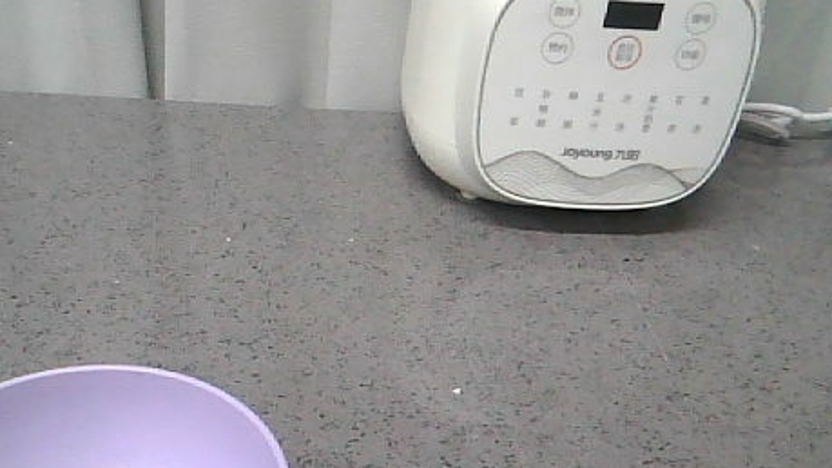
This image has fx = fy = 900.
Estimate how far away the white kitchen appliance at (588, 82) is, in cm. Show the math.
Physical size: about 20.5 cm
Edges: (403, 82), (749, 82)
Apparent size = 749 - 403 = 346 px
Distance from the camera = focal length * physical size / apparent size = 900 * 20.5 / 346 = 53.3 cm
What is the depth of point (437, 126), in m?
0.549
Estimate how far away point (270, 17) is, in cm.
66.4
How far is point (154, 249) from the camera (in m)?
0.517
